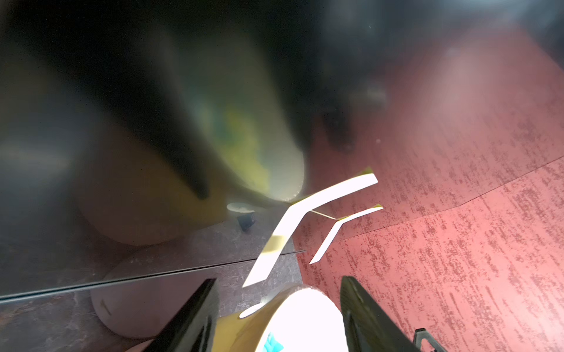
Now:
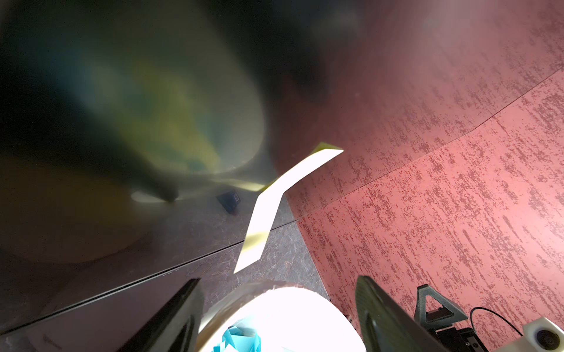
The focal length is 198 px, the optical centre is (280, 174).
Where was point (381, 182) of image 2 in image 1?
[380, 233]
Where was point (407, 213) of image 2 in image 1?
[401, 266]
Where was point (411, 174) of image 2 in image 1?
[407, 232]
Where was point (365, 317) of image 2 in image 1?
on the gripper
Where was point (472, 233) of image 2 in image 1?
[458, 297]
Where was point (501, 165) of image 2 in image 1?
[486, 239]
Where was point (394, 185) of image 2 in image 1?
[391, 238]
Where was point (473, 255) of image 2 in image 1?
[457, 318]
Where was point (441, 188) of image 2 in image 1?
[433, 249]
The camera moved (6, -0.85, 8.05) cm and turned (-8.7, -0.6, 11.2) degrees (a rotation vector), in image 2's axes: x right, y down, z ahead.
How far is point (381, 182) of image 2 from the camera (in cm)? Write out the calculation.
In image 1: (380, 233)
Lens distortion: small
With the camera's turn undone = (380, 233) rotated by (8.7, 0.6, -11.2) degrees = (387, 182)
Shift in x = 387 - 381 = 6 px, too small to triangulate
Depth by eye: about 65.0 cm
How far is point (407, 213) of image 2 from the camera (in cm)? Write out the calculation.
In image 1: (401, 266)
Lens distortion: small
With the camera's turn undone = (401, 266) rotated by (8.7, 0.6, -11.2) degrees = (410, 208)
Shift in y = 208 - 213 = -5 px, too small to triangulate
Depth by eye: about 61.2 cm
